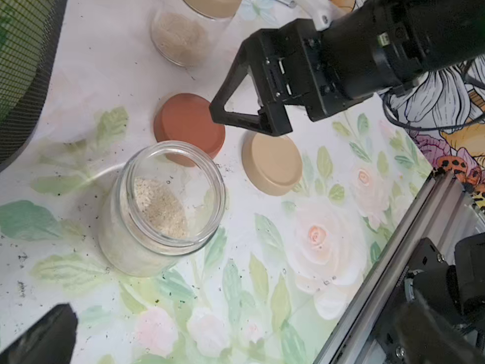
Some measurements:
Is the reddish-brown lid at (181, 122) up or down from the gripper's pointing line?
down
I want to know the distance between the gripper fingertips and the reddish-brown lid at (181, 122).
approximately 29.3 cm
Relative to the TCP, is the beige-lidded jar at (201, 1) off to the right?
no
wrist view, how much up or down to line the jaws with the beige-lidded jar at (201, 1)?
up 4.4 cm
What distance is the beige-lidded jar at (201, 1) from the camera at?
approximately 36.5 cm
